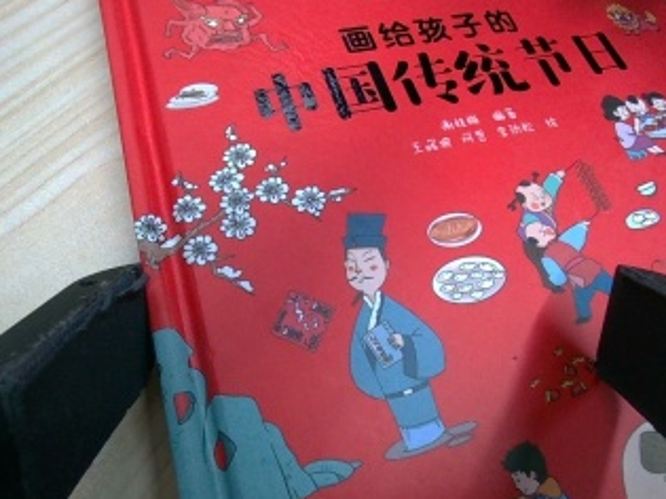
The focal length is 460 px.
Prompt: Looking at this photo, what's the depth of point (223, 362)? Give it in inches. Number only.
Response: 3.2

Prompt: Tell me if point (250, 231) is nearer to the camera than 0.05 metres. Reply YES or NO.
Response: NO.

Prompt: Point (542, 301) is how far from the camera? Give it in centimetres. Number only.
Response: 9.3

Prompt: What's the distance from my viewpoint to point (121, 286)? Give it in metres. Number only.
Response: 0.075

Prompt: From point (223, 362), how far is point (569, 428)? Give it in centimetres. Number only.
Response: 6.5

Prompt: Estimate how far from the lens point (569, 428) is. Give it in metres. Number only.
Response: 0.084

